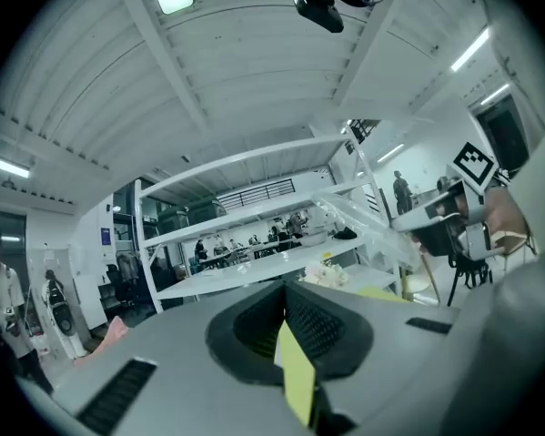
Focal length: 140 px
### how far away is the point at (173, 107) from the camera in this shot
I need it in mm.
Approx. 1161mm

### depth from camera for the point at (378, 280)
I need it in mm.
Approx. 949mm

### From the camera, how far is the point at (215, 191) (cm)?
Approx. 146.9cm

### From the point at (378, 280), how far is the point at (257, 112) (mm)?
Approx. 2381mm

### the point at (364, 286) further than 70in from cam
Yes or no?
No

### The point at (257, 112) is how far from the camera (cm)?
Approx. 158.7cm

